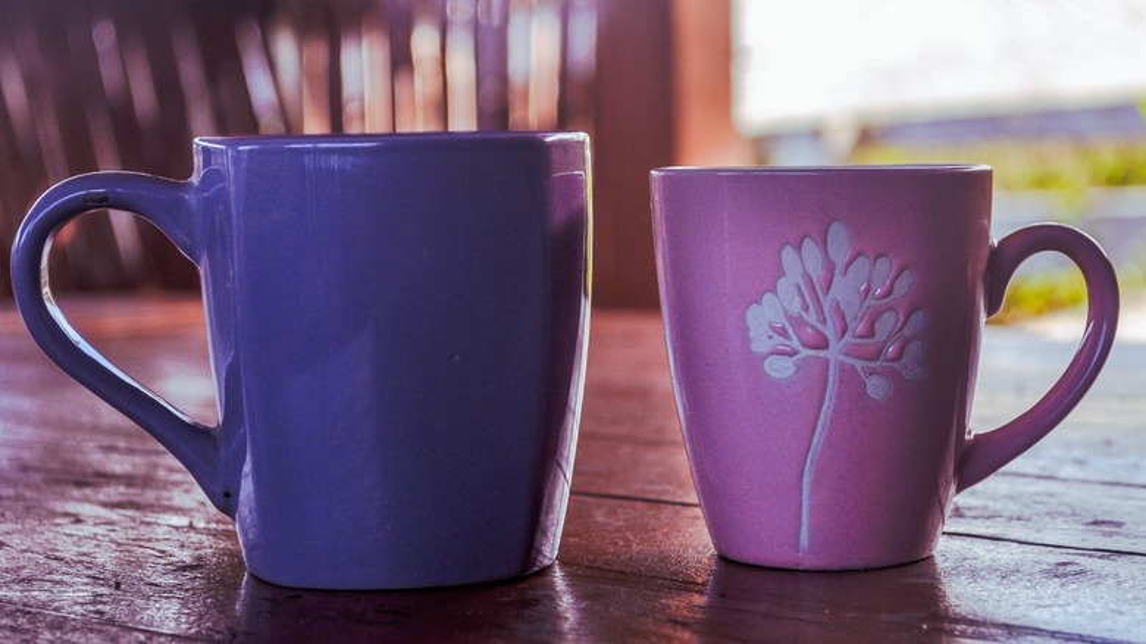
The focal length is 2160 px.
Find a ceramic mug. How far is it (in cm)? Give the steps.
Pixel: (365, 344)
Edge pixels: (56, 185), (572, 455)
Apparent span = sqrt((572 - 56)**2 + (455 - 185)**2) = 582 px
Real span ~ 13.3 cm
Distance from the camera = focal length * real span / apparent span = 2160 * 13.3 / 582 = 49.4 cm
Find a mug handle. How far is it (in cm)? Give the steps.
Pixel: (71, 343)
Edge pixels: (71, 178), (224, 510)
Apparent span = sqrt((224 - 71)**2 + (510 - 178)**2) = 366 px
Real span ~ 8.6 cm
Distance from the camera = focal length * real span / apparent span = 2160 * 8.6 / 366 = 50.8 cm
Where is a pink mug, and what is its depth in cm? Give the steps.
Pixel: (845, 350)
Edge pixels: (779, 566), (902, 169)
Apparent span = sqrt((902 - 779)**2 + (566 - 169)**2) = 416 px
Real span ~ 9.6 cm
Distance from the camera = focal length * real span / apparent span = 2160 * 9.6 / 416 = 49.8 cm
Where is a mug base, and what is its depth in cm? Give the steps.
Pixel: (388, 582)
Edge pixels: (253, 577), (553, 562)
Apparent span = sqrt((553 - 253)**2 + (577 - 562)**2) = 300 px
Real span ~ 6.9 cm
Distance from the camera = focal length * real span / apparent span = 2160 * 6.9 / 300 = 49.7 cm
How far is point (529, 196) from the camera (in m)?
0.493
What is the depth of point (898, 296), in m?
0.491
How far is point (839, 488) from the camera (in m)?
0.500
